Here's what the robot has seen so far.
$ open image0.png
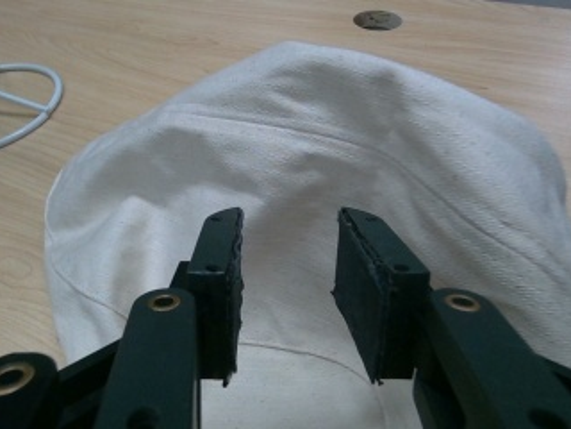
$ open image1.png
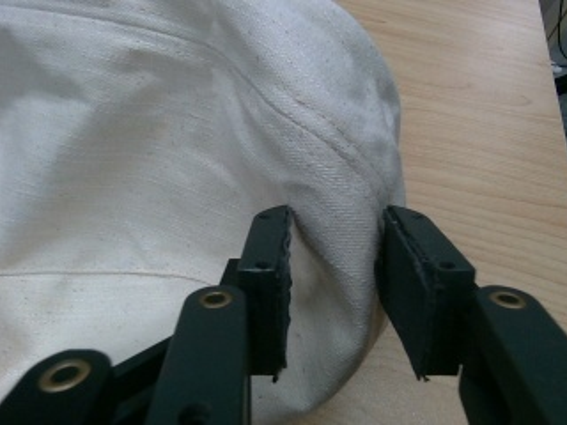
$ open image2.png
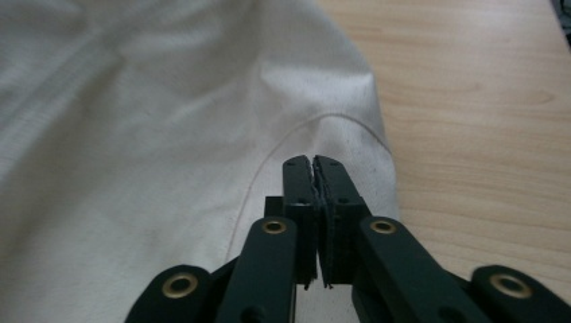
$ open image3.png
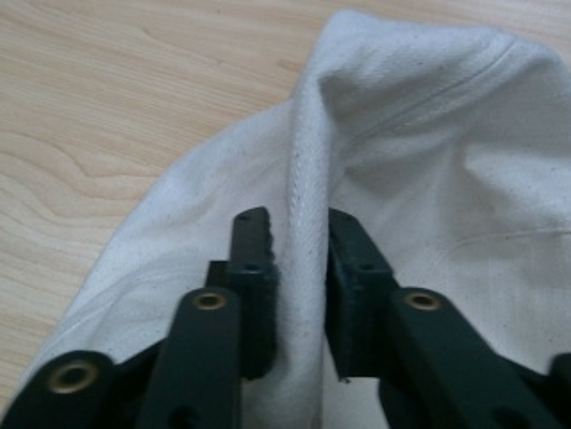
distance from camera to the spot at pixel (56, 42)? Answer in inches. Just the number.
9.1
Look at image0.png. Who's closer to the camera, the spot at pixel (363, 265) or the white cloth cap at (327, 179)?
spot at pixel (363, 265)
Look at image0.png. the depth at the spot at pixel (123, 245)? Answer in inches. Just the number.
6.8
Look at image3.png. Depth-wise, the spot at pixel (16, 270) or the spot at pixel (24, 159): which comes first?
spot at pixel (16, 270)
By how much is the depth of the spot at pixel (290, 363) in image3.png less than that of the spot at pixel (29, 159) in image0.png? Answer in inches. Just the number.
7.5
